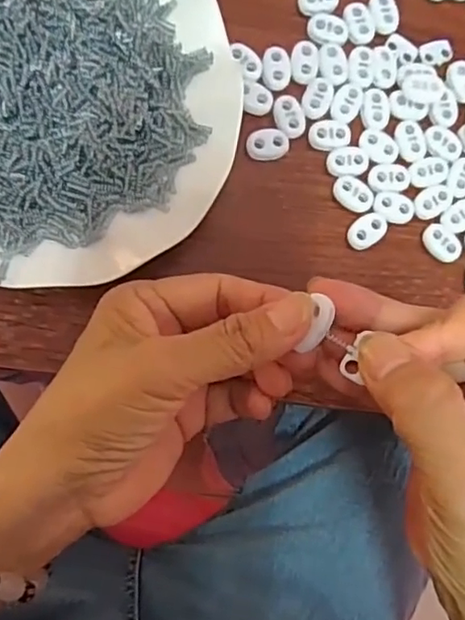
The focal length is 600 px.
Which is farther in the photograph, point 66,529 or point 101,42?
point 101,42

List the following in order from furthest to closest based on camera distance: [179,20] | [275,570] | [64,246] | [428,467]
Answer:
[275,570]
[179,20]
[64,246]
[428,467]

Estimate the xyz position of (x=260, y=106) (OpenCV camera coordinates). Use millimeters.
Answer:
(14, -106, 331)

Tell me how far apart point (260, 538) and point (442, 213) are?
236 mm

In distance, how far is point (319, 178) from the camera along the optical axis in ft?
1.091

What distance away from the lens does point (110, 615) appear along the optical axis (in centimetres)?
36.7

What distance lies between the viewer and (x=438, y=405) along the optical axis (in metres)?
0.184

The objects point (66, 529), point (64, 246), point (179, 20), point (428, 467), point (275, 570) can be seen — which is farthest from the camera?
point (275, 570)

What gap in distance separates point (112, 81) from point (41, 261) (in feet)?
0.313

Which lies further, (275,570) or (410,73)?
(275,570)

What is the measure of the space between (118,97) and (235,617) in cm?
32.3

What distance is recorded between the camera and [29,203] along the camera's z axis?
28.7cm

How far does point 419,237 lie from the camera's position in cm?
33.6

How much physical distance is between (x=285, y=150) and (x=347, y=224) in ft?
0.168

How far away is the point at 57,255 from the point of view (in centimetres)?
28.3

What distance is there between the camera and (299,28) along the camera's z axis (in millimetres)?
344

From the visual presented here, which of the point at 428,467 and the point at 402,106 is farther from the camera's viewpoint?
the point at 402,106

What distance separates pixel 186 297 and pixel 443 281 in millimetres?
168

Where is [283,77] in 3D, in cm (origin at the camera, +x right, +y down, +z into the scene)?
(2.6, -12.2, 33.5)

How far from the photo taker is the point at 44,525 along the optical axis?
202 millimetres

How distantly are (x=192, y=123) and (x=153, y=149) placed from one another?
2.4 cm

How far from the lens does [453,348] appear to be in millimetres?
209

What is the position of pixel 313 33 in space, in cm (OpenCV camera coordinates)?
(4.3, -14.7, 34.4)
